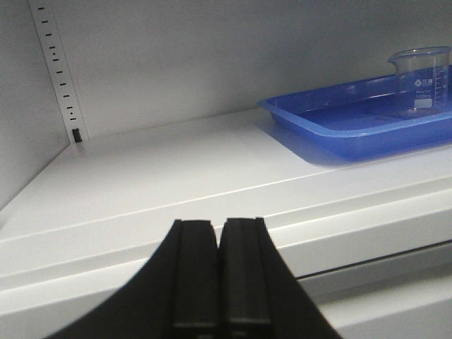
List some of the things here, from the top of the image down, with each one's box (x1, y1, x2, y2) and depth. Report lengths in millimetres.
1. glass beaker: [388, 47, 451, 119]; 383 mm
2. blue plastic tray: [258, 75, 452, 160]; 439 mm

